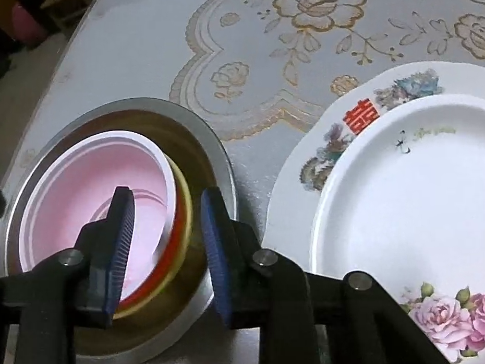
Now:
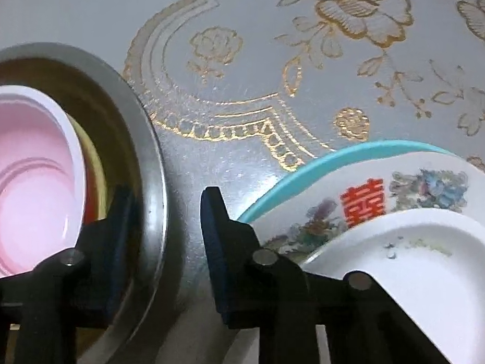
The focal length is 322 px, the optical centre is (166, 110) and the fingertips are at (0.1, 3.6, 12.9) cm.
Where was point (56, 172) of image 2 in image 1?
[145, 200]
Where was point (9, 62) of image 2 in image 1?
[89, 122]
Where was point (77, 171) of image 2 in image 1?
[169, 184]
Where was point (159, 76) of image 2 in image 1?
[197, 111]
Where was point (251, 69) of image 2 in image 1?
[260, 82]
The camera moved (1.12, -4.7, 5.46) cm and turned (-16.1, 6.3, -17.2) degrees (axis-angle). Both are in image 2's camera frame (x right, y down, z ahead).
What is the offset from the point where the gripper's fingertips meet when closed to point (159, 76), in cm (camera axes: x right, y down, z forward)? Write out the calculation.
In image 1: (197, 111)
Lens distortion: small
Corrected for the turn = (197, 111) rotated by (16.1, -6.3, 17.2) degrees = (174, 24)
Parallax in y = 24 − 76 = -52 px
Pixels from centre = 24 − 110 = -86 px
Depth = (focal length × move down − pixels from centre × move ahead) ÷ parallax = (322 × (-4.7) − (-86) × 5.46) ÷ (-52) = (-1513.4 − (-469.56)) ÷ (-52) = -1043.84 ÷ (-52) = 20.1 cm
Right of the camera = (x − centre x) × depth ÷ focal length = (159 − 166) × 20.1 ÷ 322 = -0.4 cm
Down from the camera = (y − centre y) × depth ÷ focal length = (76 − 110) × 20.1 ÷ 322 = -2.1 cm
From the fingertips = (right, down, depth) − fingertips = (-0.4, -2.1, 20.1) − (0.1, 3.6, 12.9) = (-0.5, -5.7, 7.2) cm
Between the fingers? no
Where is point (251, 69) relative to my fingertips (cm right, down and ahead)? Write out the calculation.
In image 1: (260, 82)
Lens distortion: small
Corrected for the turn = (260, 82) rotated by (16.1, -6.3, 17.2) degrees = (245, 15)
Parallax in y = 15 − 69 = -54 px
Pixels from centre = 15 − 110 = -95 px
Depth = (focal length × move down − pixels from centre × move ahead) ÷ parallax = (322 × (-4.7) − (-95) × 5.46) ÷ (-54) = (-1513.4 − (-518.7)) ÷ (-54) = -994.7 ÷ (-54) = 18.4 cm
Right of the camera ≈ 5.0 cm
Down from the camera ≈ -2.4 cm
From the fingertips = (right, down, depth) − fingertips = (5.0, -2.4, 18.4) − (0.1, 3.6, 12.9) = (4.9, -6.0, 5.5) cm
Between the fingers? no
